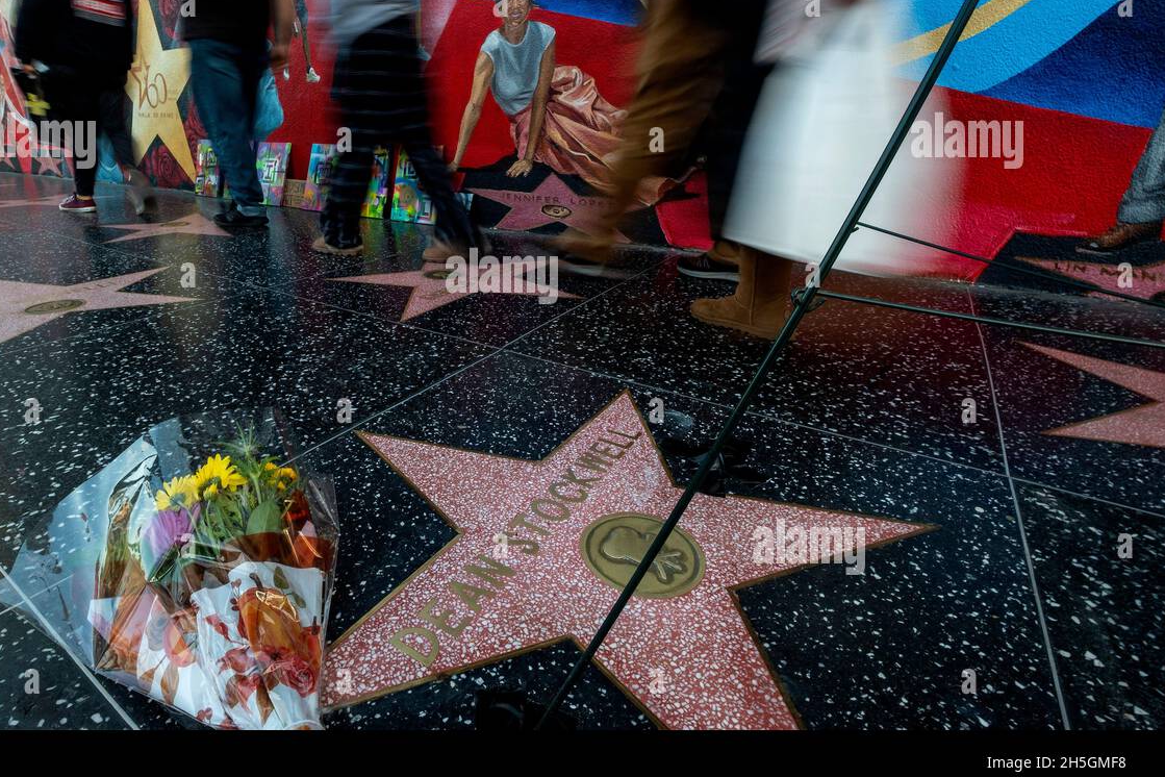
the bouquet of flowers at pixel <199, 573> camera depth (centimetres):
89
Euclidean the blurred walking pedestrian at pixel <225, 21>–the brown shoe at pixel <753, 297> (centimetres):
227
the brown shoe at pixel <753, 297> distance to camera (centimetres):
194
